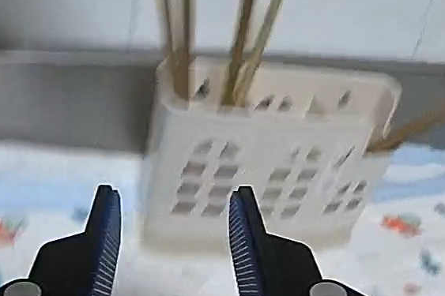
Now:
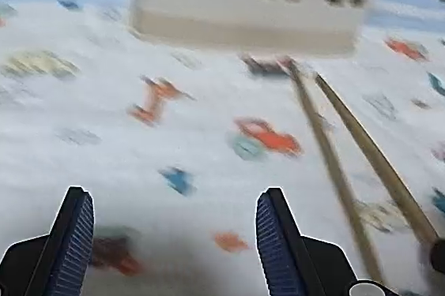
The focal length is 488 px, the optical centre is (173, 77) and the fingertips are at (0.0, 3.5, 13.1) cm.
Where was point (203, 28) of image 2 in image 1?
[208, 243]
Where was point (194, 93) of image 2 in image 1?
out of view
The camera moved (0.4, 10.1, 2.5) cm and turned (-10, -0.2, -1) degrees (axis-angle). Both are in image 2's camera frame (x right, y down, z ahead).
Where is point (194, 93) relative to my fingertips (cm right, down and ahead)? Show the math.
Match in image 1: out of view, so can't triangulate
Estimated depth ≈ 32.4 cm
Right of the camera = (x − centre x) × depth / focal length = (194 − 173) × 32.4 / 488 = 1.4 cm
Down from the camera = (y − centre y) × depth / focal length = (93 − 77) × 32.4 / 488 = 1.1 cm
From the fingertips = (right, down, depth) − fingertips = (1.4, 1.1, 32.4) − (0.0, 3.5, 13.1) = (1.4, -2.4, 19.3) cm
Between the fingers? no
